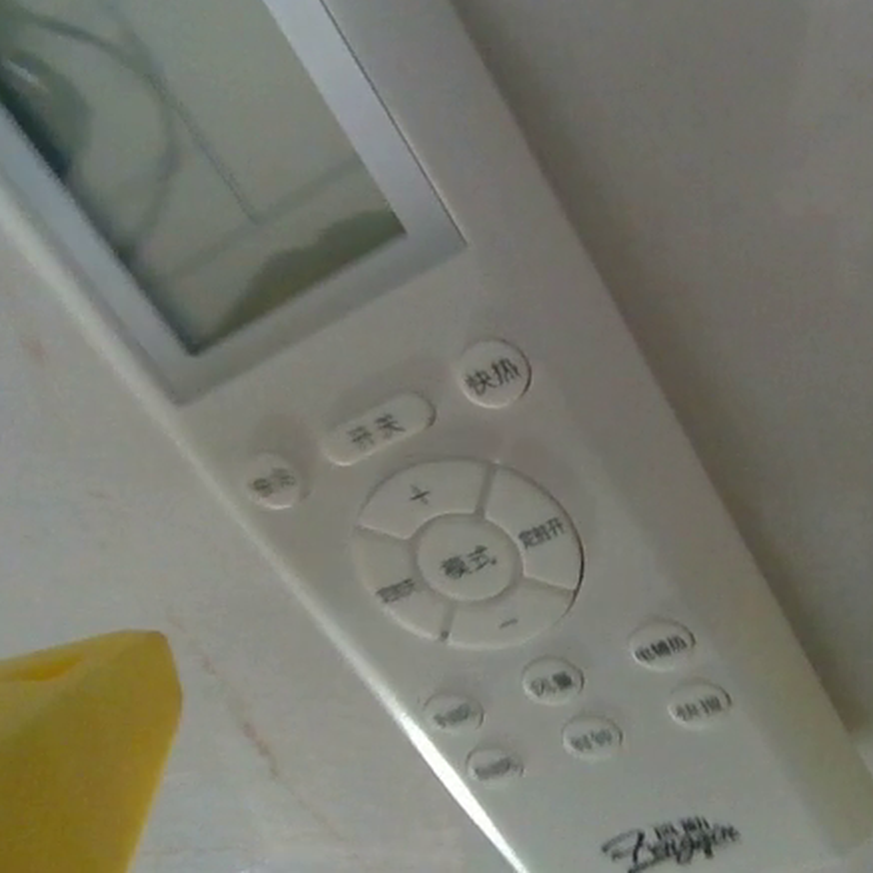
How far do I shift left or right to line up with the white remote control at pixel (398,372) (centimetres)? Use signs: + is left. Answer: 1.7
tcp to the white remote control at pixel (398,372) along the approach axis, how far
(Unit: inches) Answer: 0.3
